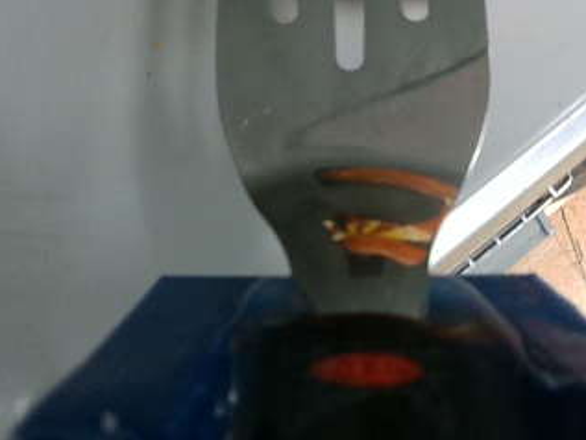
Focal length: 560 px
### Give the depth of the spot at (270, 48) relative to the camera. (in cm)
9.7 centimetres

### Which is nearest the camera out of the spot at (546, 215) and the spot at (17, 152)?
the spot at (17, 152)

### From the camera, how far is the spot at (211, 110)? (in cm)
16.5 centimetres

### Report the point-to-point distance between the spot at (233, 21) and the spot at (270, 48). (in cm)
0.8 centimetres

